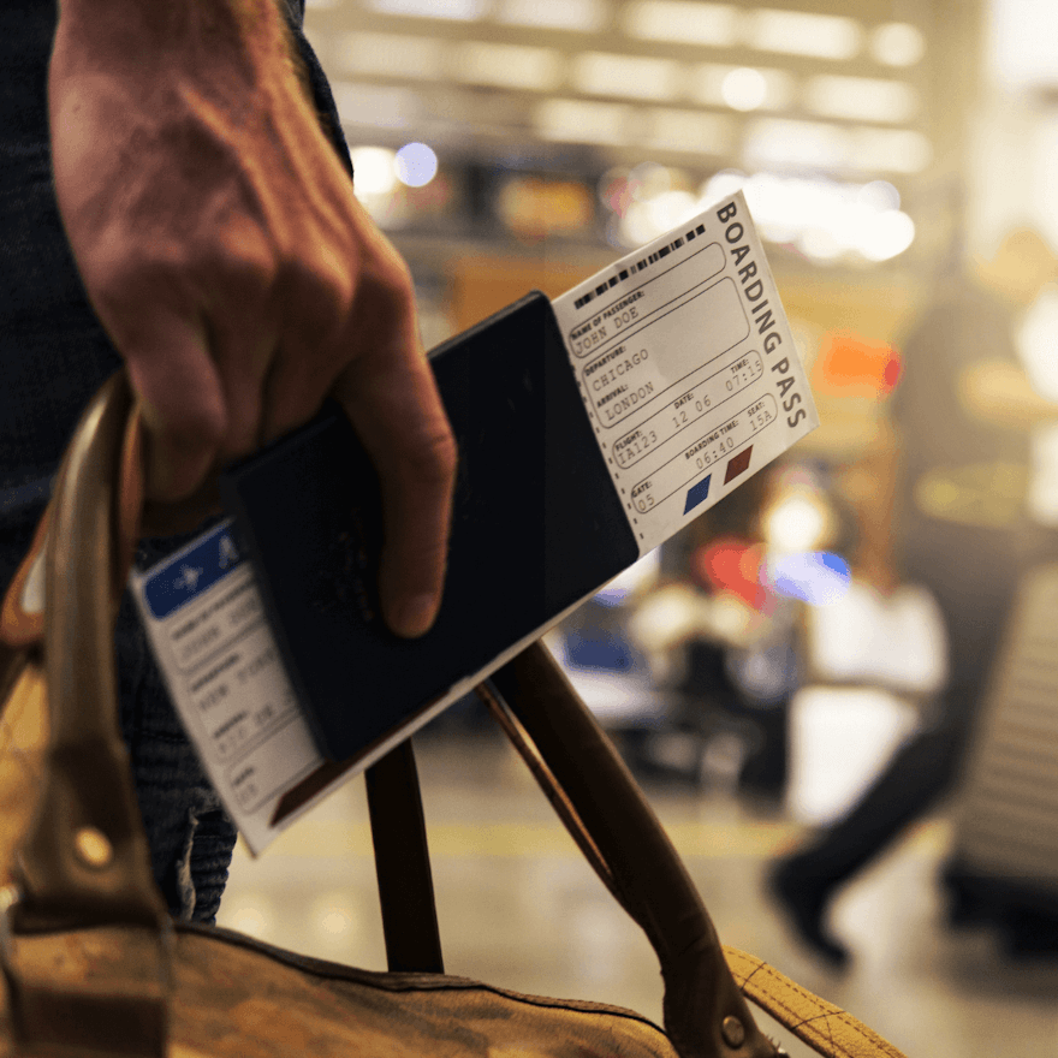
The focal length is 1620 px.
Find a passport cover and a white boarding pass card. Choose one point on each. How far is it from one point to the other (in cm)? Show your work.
Passport cover: at (495, 534), depth ≈ 51.2 cm
White boarding pass card: at (652, 433), depth ≈ 54.2 cm
Difference in the image plane ≈ 6.2 cm
Depth difference = 54.2 - 51.2 = 3.0 cm
Total distance = sqrt(difference in the image plane^2 + depth difference^2) = sqrt(6.2^2 + 3.0^2) = 6.9 cm
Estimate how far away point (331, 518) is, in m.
0.467
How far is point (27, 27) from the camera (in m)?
0.541
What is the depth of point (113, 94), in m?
0.429
